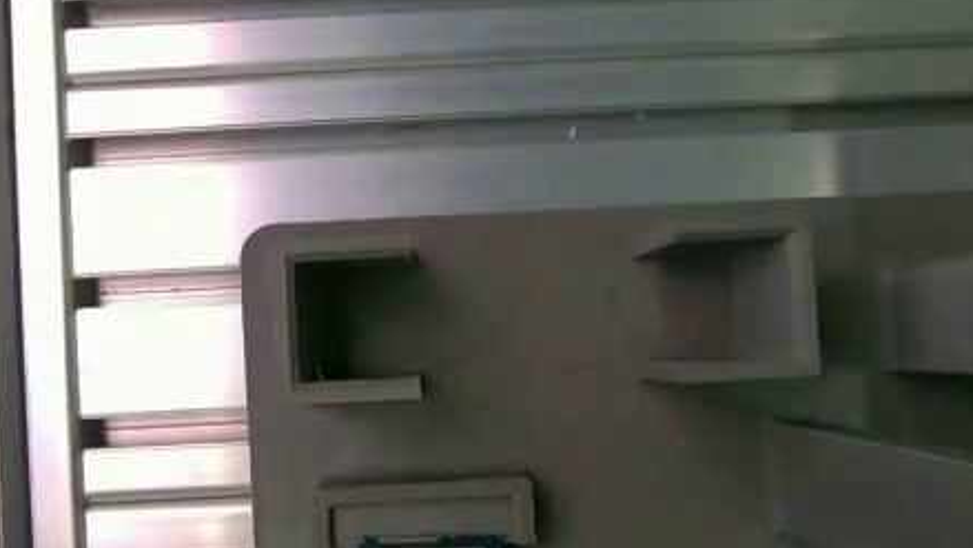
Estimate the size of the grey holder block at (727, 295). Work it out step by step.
Actual span ≈ 3.7 cm
Endpoints: (723, 222), (732, 379)
Span in the image = √((732 - 723)² + (379 - 222)²) = 157 px
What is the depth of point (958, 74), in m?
0.25
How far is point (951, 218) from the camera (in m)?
0.25
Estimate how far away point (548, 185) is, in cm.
24.9
